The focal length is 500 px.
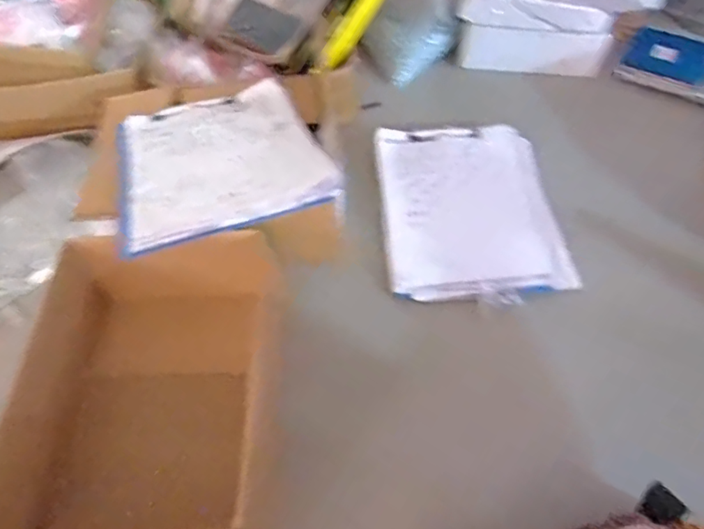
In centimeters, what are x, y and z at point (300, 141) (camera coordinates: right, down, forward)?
(-6.0, -14.2, 57.3)

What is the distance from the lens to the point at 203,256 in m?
0.628

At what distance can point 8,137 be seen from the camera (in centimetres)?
81.2

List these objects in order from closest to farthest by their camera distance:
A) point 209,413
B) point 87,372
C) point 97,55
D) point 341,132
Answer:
point 87,372, point 209,413, point 341,132, point 97,55

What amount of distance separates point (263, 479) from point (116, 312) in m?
0.275

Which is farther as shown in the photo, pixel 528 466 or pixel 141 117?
pixel 141 117

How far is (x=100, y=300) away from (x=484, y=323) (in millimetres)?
476

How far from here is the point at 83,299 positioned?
0.583 m

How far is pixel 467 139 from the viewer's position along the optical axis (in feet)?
2.610

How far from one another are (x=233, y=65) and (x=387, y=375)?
51.4 centimetres

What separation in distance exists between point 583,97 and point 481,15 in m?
0.248

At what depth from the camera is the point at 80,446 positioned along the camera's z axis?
1.791ft

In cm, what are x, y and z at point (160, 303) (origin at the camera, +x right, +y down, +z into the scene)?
(-23.9, 4.8, 62.2)

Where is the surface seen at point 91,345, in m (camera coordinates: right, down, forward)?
(-0.304, 0.095, 0.581)

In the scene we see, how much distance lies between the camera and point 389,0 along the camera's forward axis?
35.60 inches

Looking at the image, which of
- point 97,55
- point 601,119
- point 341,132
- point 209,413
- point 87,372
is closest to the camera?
point 87,372

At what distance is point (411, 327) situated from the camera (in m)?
0.645

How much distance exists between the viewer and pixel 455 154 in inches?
30.04

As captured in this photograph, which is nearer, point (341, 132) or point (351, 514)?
point (351, 514)

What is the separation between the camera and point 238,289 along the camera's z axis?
2.111 feet

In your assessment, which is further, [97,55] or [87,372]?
[97,55]

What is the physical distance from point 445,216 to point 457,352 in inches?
7.67

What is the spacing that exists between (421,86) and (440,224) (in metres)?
0.388
